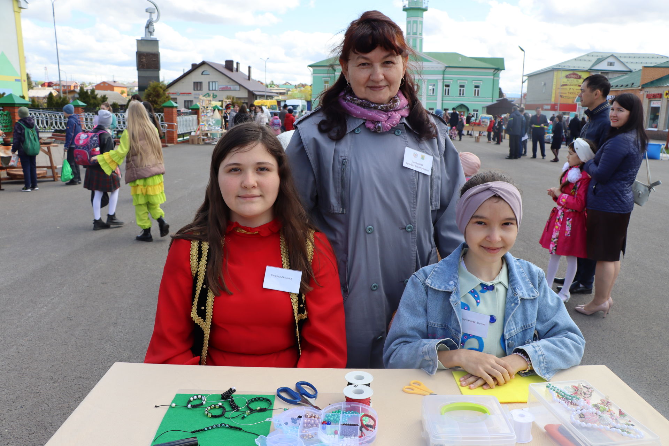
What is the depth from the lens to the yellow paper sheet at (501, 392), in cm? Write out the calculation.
Edge pixels: (452, 375), (545, 380)
Real size parallel to the image plane ≈ 31.8 cm
Size in pixels = √((545 − 452)² + (380 − 375)²) = 93 px
Focal length ≈ 490 px
Depth = focal length × real size / size in pixels = 490 × 31.8 / 93 = 167.5 cm
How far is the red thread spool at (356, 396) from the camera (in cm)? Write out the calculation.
Edge pixels: (343, 389), (372, 395)
Real size parallel to the image plane ≈ 8.9 cm
Size in pixels = √((372 − 343)² + (395 − 389)²) = 30 px
Depth = focal length × real size / size in pixels = 490 × 8.9 / 30 = 145.4 cm
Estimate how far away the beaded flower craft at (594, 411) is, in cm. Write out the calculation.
Edge pixels: (547, 383), (643, 436)
Real size parallel to the image plane ≈ 32.2 cm
Size in pixels = √((643 − 547)² + (436 − 383)²) = 110 px
Depth = focal length × real size / size in pixels = 490 × 32.2 / 110 = 143.4 cm
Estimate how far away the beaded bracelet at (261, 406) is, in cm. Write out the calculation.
Edge pixels: (246, 404), (271, 404)
Real size parallel to the image plane ≈ 8.2 cm
Size in pixels = 271 − 246 = 25 px
Depth = focal length × real size / size in pixels = 490 × 8.2 / 25 = 160.7 cm
